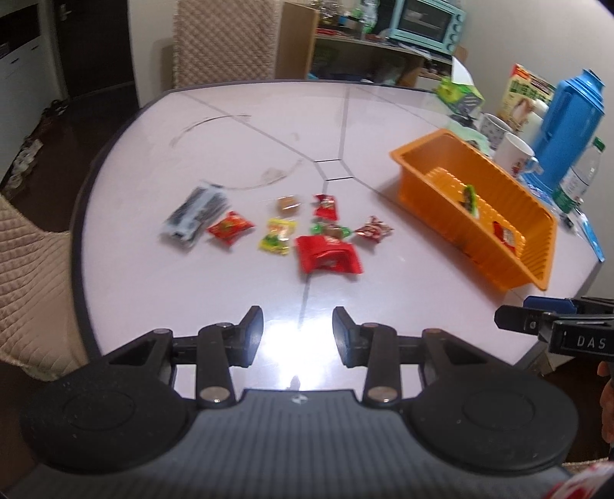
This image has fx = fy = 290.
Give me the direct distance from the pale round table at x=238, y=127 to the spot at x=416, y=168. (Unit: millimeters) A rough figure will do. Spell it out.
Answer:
Three hundred seven millimetres
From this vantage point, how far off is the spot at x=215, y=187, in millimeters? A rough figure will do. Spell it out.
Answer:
Three hundred thirty-six millimetres
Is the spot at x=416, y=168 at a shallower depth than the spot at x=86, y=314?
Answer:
Nope
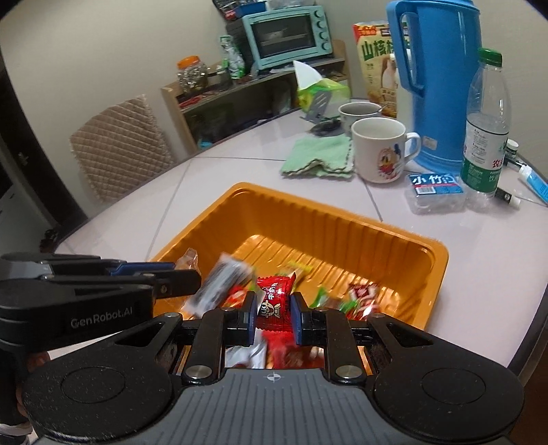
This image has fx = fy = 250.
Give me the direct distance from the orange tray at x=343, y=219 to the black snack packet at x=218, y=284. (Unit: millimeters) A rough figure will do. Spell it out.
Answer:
One hundred fifty-four millimetres
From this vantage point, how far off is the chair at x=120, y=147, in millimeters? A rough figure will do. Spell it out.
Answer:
Nine hundred eighty-one millimetres
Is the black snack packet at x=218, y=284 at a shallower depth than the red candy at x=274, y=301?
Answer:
Nope
